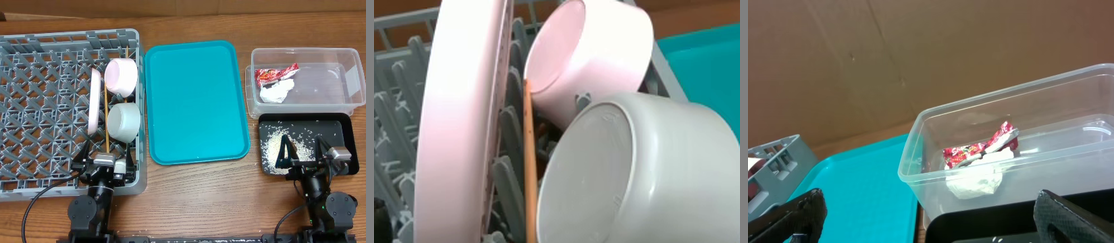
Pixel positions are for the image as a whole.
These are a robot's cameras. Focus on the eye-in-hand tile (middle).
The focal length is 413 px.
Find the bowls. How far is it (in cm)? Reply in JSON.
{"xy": [588, 48], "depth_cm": 27.7}
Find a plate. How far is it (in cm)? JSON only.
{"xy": [469, 100], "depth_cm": 15.3}
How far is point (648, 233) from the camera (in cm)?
15.5
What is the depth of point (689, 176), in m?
0.165
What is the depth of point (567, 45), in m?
0.293
